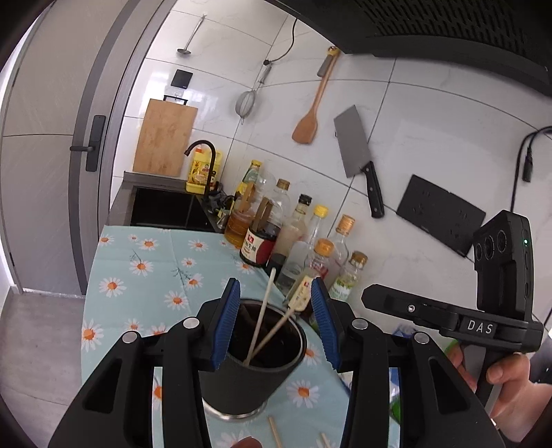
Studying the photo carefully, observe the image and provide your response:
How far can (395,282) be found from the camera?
375 millimetres

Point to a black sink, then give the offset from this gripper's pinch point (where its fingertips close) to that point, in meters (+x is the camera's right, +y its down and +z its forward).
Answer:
(166, 207), offset (-0.551, -0.150, 0.822)

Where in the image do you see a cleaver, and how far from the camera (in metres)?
(359, 155), 0.446 metres

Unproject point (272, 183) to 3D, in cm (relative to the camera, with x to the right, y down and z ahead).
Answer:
(-1.5, -14.7, 66.1)

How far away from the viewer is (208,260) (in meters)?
0.562

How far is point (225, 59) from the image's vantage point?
79.0 centimetres

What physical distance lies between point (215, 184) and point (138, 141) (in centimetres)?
45.1

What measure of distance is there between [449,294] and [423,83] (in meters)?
0.449

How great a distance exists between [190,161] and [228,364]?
3.378 ft

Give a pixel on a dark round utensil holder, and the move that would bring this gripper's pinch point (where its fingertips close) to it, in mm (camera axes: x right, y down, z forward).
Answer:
[257,376], offset (-18, 97, 29)

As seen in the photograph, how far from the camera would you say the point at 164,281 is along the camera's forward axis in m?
0.421

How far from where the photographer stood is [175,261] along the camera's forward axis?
0.501m

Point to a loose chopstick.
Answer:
(275, 433)

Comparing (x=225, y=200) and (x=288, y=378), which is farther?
(x=225, y=200)

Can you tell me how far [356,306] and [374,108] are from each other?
18.58 inches

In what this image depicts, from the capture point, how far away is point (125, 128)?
0.732m

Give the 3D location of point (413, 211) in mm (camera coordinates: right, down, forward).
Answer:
(262, -37, 348)

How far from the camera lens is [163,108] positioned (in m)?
0.768

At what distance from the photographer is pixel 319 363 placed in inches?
14.30

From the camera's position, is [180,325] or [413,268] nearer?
[180,325]
